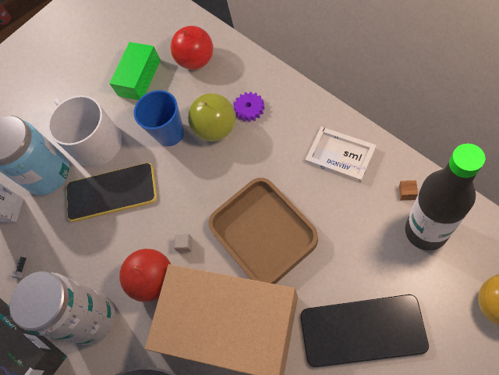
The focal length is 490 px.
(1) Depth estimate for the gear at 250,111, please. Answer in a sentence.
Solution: That's 79.9 cm.
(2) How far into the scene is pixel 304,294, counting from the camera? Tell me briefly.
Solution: Approximately 68.1 cm.
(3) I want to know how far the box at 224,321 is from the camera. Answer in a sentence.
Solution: That's 62.0 cm.
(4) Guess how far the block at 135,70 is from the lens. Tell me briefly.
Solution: About 83.5 cm.
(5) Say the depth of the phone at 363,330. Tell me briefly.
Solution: 64.3 cm.
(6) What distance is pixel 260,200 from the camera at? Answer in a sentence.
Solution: That's 74.4 cm.
